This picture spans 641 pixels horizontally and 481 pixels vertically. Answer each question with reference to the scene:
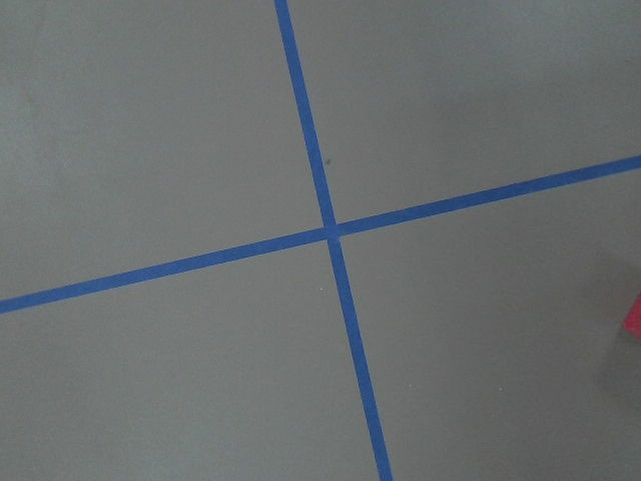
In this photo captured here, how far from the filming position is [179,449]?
371mm

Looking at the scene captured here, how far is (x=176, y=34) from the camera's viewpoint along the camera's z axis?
380mm

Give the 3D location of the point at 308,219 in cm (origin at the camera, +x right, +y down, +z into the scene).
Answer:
(-0.9, -1.8, 37.2)

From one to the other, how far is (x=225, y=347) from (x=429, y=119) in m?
0.244

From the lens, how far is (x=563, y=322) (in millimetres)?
364

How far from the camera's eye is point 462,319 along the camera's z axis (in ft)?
1.204

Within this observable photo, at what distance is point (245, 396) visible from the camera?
14.59 inches

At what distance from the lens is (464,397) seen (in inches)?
14.39

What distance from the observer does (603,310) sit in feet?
1.193

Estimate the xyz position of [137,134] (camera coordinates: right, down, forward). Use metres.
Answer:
(-0.149, -0.088, 0.378)

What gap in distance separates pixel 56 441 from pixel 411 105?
0.394 m

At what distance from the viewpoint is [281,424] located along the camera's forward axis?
369mm

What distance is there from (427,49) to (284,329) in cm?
25.2

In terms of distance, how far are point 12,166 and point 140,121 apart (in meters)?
0.113

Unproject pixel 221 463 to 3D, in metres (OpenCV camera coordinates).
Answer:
(-0.079, 0.176, 0.370)

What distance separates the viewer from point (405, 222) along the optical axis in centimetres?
37.0

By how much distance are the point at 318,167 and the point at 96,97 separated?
19.2 cm

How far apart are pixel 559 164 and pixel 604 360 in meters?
0.157
